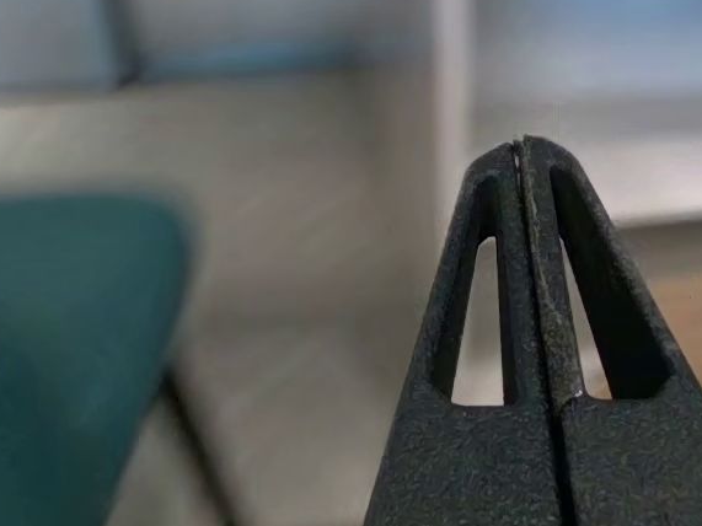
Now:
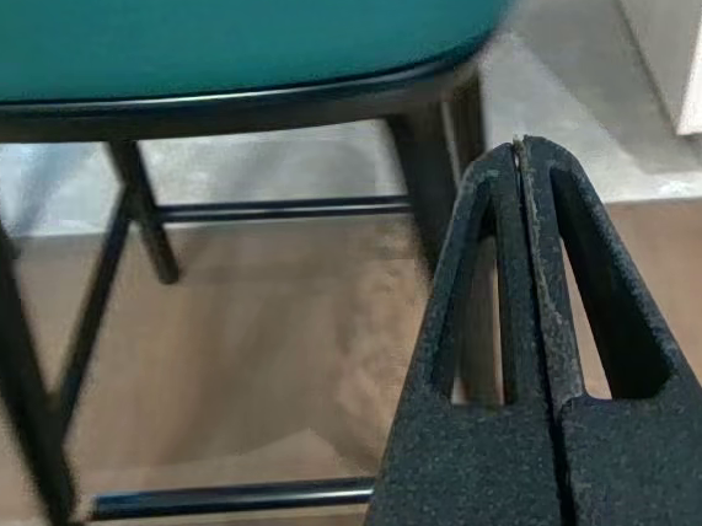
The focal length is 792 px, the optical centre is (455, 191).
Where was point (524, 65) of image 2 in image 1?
[330, 367]
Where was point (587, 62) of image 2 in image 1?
[390, 359]
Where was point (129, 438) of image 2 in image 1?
out of view
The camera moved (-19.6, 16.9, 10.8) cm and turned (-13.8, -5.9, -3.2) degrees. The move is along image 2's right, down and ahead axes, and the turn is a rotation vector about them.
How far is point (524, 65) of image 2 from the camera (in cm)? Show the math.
In image 1: (330, 367)
Lens distortion: small
Corrected for the turn = (330, 367) rotated by (13.8, 5.9, 3.2) degrees = (411, 168)
Shift in x = 411 - 524 = -113 px
Pixels from centre = 411 - 455 = -44 px
Depth = (focal length · move right - pixels from centre · move ahead) / shift = (792 · (-19.6) - (-44) · 10.8) / (-113) = (-15523.2 - (-475.2)) / (-113) = -15048 / (-113) = 133.2 cm
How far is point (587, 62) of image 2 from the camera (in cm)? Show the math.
In image 1: (390, 359)
Lens distortion: small
Corrected for the turn = (390, 359) rotated by (13.8, 5.9, 3.2) degrees = (469, 164)
Shift in x = 469 - 587 = -118 px
Pixels from centre = 469 - 455 = 14 px
Depth = (focal length · move right - pixels from centre · move ahead) / shift = (792 · (-19.6) - 14 · 10.8) / (-118) = (-15523.2 - 151.2) / (-118) = -15674.4 / (-118) = 132.8 cm
